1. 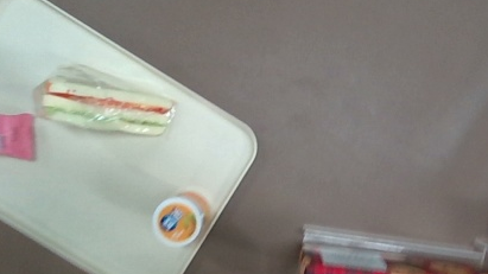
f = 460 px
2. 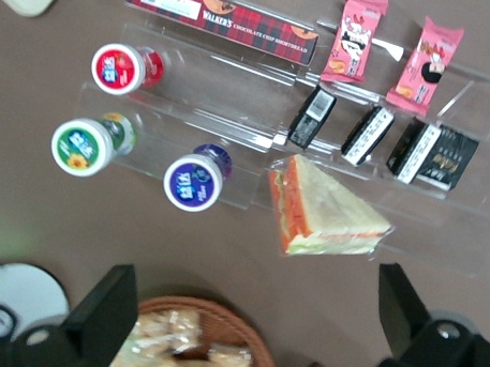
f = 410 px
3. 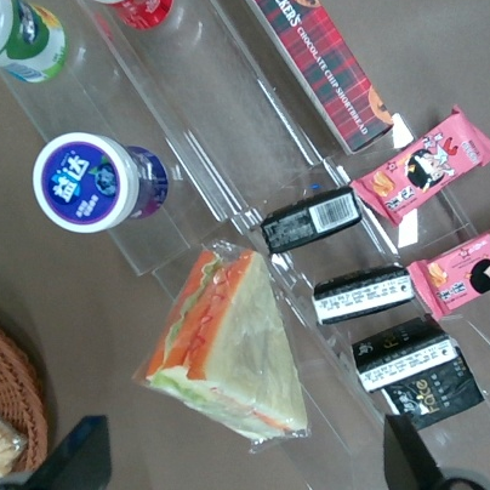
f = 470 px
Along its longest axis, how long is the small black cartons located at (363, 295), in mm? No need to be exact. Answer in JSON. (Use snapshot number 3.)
{"result_mm": 73}
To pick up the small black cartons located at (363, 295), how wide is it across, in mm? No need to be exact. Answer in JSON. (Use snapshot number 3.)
{"result_mm": 33}
